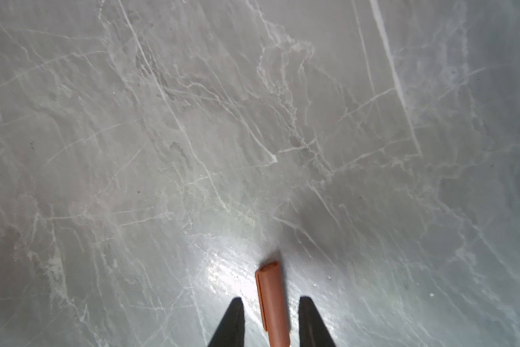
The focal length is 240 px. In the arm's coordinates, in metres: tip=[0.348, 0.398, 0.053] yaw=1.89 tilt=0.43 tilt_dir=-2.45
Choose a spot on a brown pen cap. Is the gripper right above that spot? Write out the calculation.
Brown pen cap: at (269, 279)
Spot straight below the gripper: (278, 272)
Error right in the image: about -0.005 m
Error up in the image: about -0.003 m
Image right, in the arm's axes = (cos(yaw), sin(yaw)) = (cos(1.89), sin(1.89)) = (-0.314, 0.949)
Image up, in the arm's axes = (-sin(yaw), cos(yaw)) = (-0.949, -0.314)
Move = error right * image right + error up * image up = -0.005 * (-0.314, 0.949) + (-0.003) * (-0.949, -0.314) = (0.004, -0.004) m
Goal = tip + move = (0.348, 0.398) + (0.004, -0.004) = (0.352, 0.394) m
Length of the move = sqrt(0.004^2 + (-0.004)^2) = 0.006 m
Lined up (within 0.02 m)? 0.006 < 0.02, so yes
